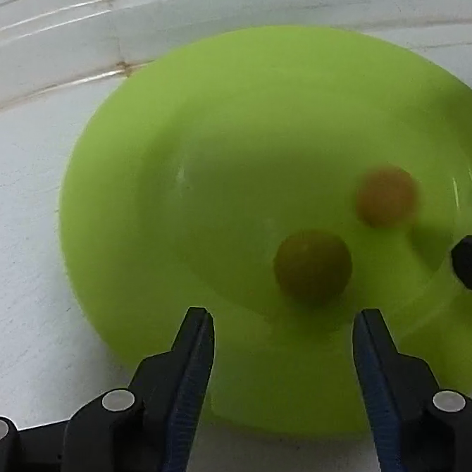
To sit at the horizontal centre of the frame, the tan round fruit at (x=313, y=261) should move left.
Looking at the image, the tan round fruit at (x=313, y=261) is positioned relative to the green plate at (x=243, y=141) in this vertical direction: down.
